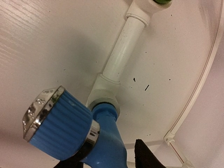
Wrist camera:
> vertical gripper-frame offset to the white fitting @ (104,87)? Measure in centimetres. Use a full sentence.
In the eye-in-hand camera, the up/down gap between the gripper's aim and the white fitting @ (104,87) is 1.1 cm up.
> how much do we shift the wrist sideways to center the fingers on the white fitting @ (104,87)
Measure in centimetres. Use a full sentence.
The lateral shift required before the jaws line up with the white fitting @ (104,87) is 0.9 cm left.
> distance camera the white fitting @ (104,87)
Measure in centimetres. Use a full sentence.
The distance from the camera to the white fitting @ (104,87) comes out to 16.3 cm.
